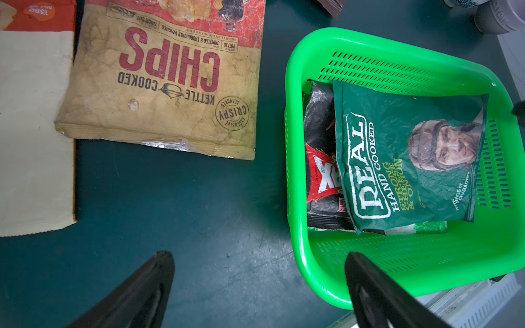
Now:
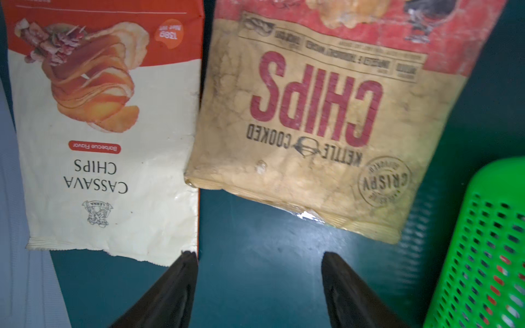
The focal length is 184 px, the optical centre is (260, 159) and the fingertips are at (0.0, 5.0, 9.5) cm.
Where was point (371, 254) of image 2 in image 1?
[242, 173]
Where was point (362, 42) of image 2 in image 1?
[200, 30]
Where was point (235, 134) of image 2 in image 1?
[107, 79]
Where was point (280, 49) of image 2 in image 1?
[141, 27]
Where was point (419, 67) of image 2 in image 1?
[235, 44]
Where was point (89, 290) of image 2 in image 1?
out of view
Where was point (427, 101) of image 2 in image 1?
[245, 62]
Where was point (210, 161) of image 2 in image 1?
[83, 102]
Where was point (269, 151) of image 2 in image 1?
[139, 91]
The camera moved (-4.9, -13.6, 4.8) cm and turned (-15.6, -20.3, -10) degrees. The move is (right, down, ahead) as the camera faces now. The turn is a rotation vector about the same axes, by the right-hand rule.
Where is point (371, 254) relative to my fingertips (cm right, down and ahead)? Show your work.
Same point in image 1: (242, 173)
Lens distortion: small
Without the rotation = (242, 173) rotated by (15.6, 20.3, 10) degrees = (311, 124)
Shift in y = 124 - 254 = -130 px
Pixels from centre = 124 - 159 = -35 px
Depth = (focal length * move down - pixels from centre * move ahead) / shift = (184 * (-13.6) - (-35) * 4.8) / (-130) = (-2502.4 - (-168)) / (-130) = -2334.4 / (-130) = 18.0 cm
Right of the camera ≈ 11.0 cm
Down from the camera ≈ 8.6 cm
Offset = (right, down, depth) - fingertips = (11.0, 8.6, 18.0) - (0.0, 5.0, 9.5) = (11.0, 3.6, 8.5) cm
Would the fingertips close on that exact spot? no
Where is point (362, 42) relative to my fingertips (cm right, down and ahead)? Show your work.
Same point in image 1: (200, 30)
Lens distortion: small, but non-square pixels can throw off triangulation
Estimated depth ≈ 14.8 cm
Right of the camera ≈ 8.3 cm
Down from the camera ≈ -8.9 cm
Offset = (right, down, depth) - fingertips = (8.3, -8.9, 14.8) - (0.0, 5.0, 9.5) = (8.3, -13.9, 5.3) cm
Would the fingertips close on that exact spot? no
